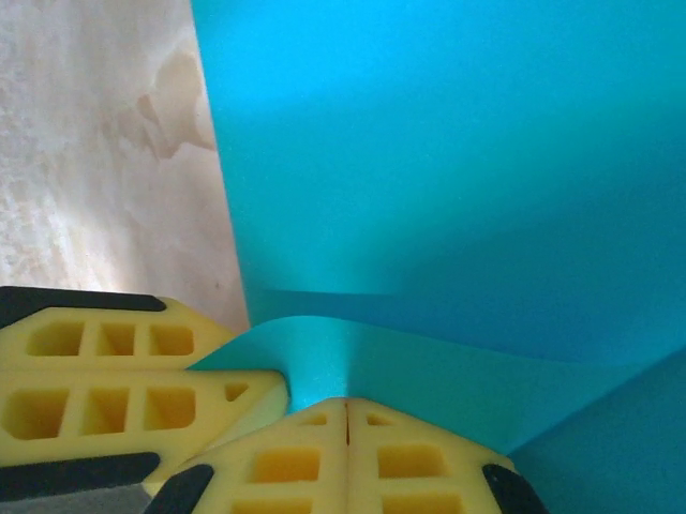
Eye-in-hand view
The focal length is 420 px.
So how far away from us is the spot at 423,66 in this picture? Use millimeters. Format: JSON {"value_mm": 66}
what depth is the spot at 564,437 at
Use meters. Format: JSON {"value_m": 0.064}
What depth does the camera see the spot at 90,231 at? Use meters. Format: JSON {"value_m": 0.197}
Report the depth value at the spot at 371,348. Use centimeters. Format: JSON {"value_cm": 8.5}
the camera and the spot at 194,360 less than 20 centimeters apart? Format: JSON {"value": true}
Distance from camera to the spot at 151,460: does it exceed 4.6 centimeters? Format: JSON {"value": true}
